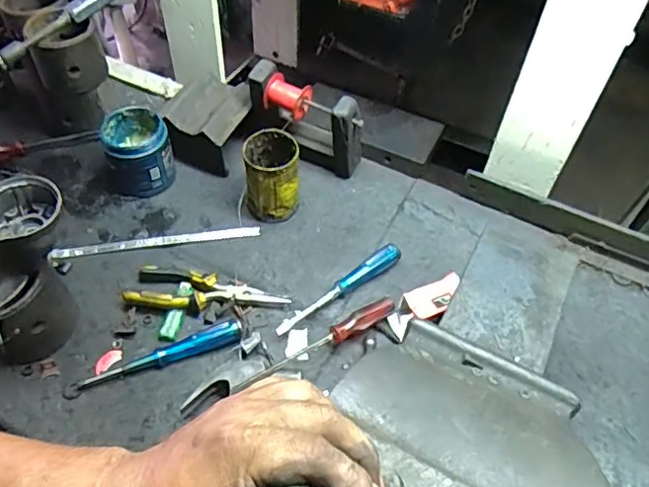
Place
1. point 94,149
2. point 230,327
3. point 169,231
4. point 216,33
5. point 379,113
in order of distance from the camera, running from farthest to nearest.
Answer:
1. point 379,113
2. point 216,33
3. point 94,149
4. point 169,231
5. point 230,327

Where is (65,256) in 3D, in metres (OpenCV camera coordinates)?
(-0.358, 0.017, 0.763)

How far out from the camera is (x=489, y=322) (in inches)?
21.93

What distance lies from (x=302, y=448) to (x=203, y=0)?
885 millimetres

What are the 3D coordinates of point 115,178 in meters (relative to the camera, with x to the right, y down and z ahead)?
(-0.305, -0.095, 0.801)

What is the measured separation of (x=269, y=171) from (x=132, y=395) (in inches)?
12.63

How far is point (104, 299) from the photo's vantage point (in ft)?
2.403

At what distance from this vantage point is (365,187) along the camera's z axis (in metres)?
0.861

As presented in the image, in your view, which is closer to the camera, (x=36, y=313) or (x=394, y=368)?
(x=394, y=368)

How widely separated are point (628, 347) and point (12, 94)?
984 millimetres

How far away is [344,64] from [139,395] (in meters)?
1.139

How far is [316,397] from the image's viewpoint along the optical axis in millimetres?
339

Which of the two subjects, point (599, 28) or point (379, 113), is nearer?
point (599, 28)

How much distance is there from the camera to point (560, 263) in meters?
0.605

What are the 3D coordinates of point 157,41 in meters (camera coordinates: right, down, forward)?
(-0.696, -0.840, 2.264)

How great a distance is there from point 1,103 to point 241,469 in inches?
33.60

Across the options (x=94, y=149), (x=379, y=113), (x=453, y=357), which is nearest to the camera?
(x=453, y=357)

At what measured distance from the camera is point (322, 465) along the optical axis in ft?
0.950

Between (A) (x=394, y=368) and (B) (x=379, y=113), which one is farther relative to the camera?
(B) (x=379, y=113)

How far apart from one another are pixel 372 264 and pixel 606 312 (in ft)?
1.006

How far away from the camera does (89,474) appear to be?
1.062 feet

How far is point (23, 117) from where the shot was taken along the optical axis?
2.985ft

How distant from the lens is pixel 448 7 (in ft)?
3.470
